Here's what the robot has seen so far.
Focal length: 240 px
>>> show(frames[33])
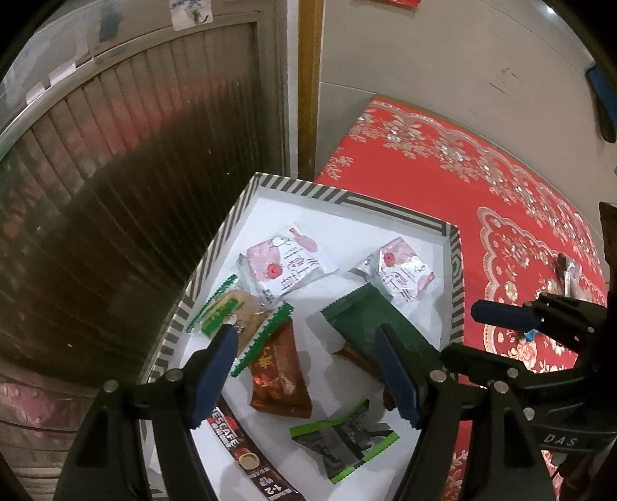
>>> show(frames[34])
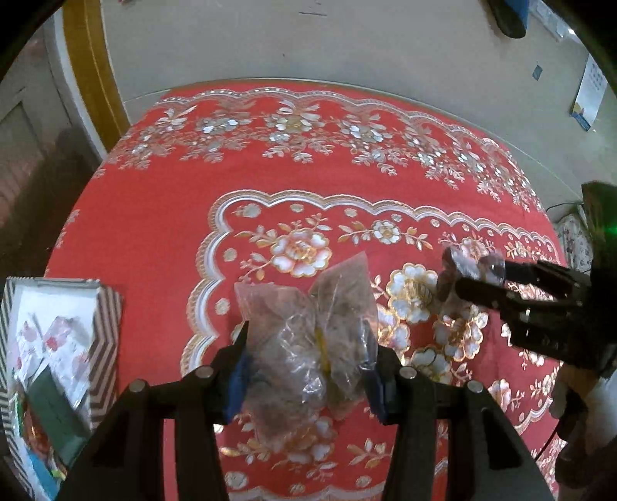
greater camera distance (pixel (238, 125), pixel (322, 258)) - pixel (238, 125)
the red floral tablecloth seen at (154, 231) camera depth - 19.1 cm
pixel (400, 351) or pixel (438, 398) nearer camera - pixel (438, 398)
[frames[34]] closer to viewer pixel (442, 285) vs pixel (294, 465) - pixel (294, 465)
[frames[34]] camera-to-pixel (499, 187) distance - 29.1 cm
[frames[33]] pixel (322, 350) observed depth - 18.3 cm
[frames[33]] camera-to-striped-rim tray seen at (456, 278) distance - 19.0 cm
